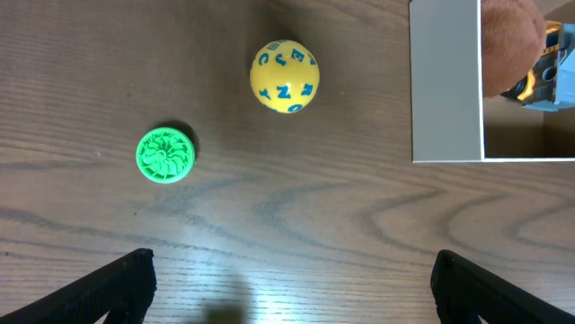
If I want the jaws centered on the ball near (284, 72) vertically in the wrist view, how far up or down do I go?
3.2 cm up
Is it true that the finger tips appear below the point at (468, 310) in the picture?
no
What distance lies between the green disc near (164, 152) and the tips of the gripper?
21.0 cm
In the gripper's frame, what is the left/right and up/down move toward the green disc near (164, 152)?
11.4 cm left; 3.7 cm down
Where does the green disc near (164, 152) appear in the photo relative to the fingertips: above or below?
above
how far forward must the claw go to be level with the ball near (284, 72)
18.4 cm
